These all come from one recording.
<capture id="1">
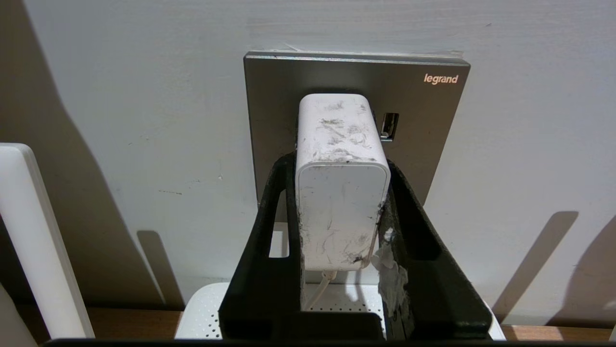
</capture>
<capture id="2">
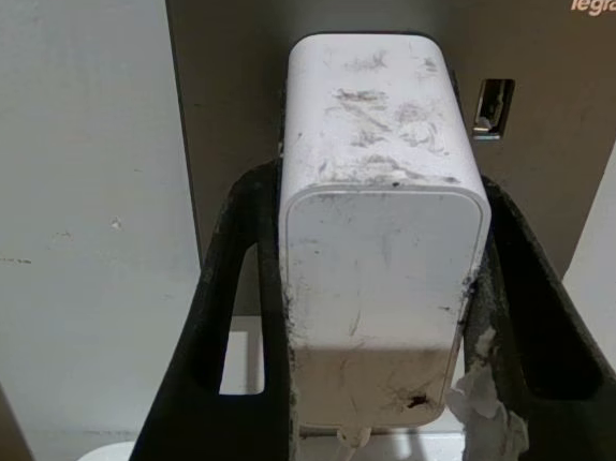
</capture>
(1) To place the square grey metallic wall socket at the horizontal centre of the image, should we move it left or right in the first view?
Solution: left
